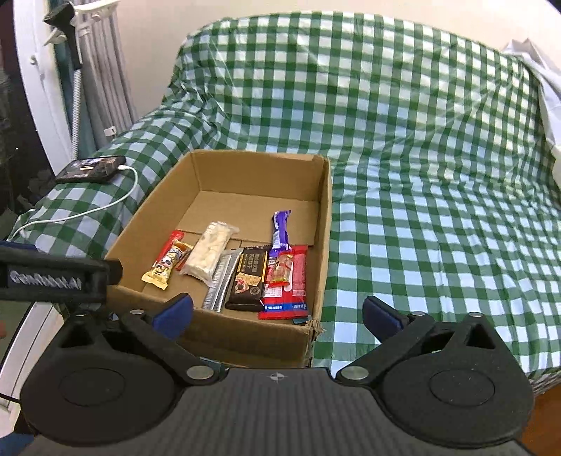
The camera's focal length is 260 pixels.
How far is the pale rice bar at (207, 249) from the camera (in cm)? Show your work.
Actual size ≈ 4.3 cm
Edges: (195, 244), (220, 256)
Apparent size = √((220 - 195)² + (256 - 244)²) = 28 px
Distance = focal length · actual size / apparent size = 260 · 4.3 / 28 = 39.9 cm
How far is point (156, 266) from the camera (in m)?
0.355
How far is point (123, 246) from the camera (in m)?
0.319
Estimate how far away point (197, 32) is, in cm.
59.9
